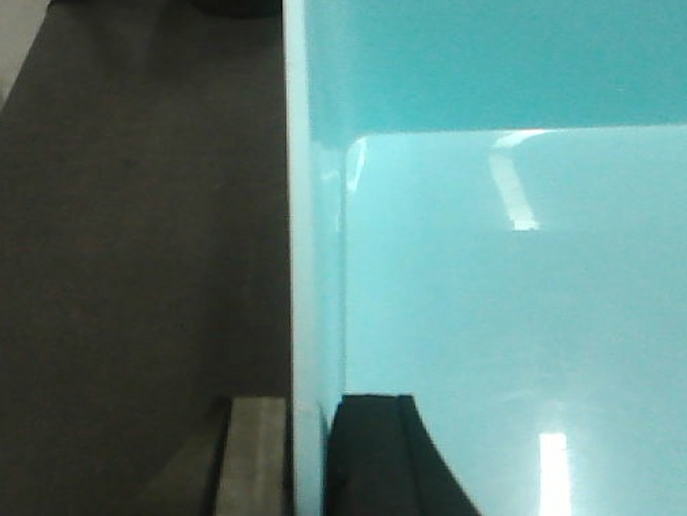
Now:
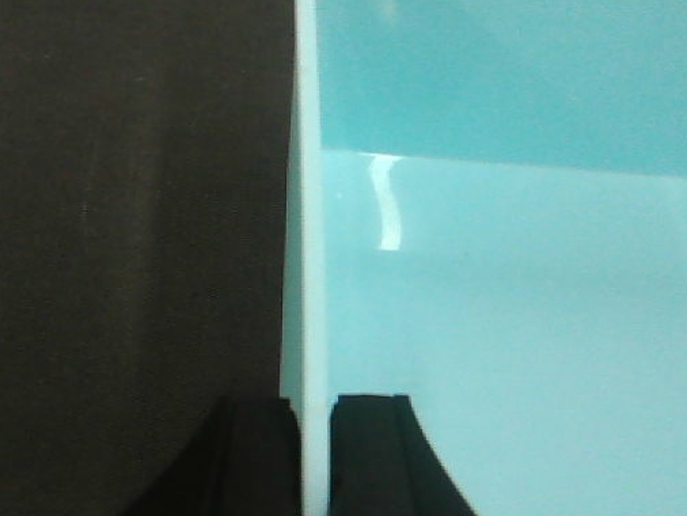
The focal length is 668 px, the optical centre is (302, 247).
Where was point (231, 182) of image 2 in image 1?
hidden
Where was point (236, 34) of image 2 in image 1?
hidden
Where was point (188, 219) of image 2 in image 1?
[263, 355]
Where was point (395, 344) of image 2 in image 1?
hidden
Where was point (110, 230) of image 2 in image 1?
[207, 365]
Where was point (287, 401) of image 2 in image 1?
on the gripper
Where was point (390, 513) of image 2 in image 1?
on the gripper
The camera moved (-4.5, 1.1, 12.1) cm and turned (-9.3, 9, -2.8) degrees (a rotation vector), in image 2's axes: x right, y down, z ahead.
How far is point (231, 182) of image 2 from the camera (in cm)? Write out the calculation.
In image 1: hidden, so can't triangulate
Depth by eye ≈ 37.1 cm
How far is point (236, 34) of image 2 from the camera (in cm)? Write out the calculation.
In image 1: hidden, so can't triangulate
Depth by eye ≈ 42.2 cm
